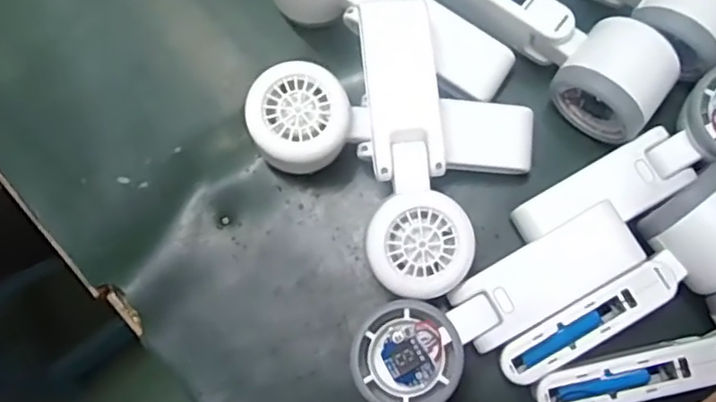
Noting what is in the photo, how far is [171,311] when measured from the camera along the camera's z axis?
0.393 meters

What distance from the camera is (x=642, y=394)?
1.065 feet

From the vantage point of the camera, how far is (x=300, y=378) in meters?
0.381

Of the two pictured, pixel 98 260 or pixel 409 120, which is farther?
pixel 98 260

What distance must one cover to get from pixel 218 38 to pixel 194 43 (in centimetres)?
1.6

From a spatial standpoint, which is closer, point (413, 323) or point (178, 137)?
point (413, 323)

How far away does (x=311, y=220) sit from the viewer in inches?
16.03

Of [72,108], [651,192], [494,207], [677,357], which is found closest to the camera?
[677,357]

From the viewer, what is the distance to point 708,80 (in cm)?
34.5

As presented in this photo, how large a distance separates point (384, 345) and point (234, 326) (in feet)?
0.327

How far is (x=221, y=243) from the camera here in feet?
1.334

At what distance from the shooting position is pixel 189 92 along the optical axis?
0.436m

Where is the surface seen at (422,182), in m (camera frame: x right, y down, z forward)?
(0.036, -0.011, 0.357)

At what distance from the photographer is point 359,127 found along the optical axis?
378 millimetres

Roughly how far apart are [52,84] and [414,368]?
0.301 m

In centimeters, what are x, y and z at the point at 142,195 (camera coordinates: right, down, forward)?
(-13.3, -0.4, 42.0)

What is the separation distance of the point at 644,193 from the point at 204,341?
266mm

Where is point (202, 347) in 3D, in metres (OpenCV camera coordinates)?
(-0.088, 0.084, 0.385)

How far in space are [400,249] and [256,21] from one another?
200mm

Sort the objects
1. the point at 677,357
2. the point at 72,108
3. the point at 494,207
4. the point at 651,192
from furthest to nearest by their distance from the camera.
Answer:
the point at 72,108
the point at 494,207
the point at 651,192
the point at 677,357

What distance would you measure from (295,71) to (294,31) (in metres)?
0.081

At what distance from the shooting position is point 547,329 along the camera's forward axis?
1.110 ft

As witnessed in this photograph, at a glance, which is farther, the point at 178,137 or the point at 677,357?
the point at 178,137
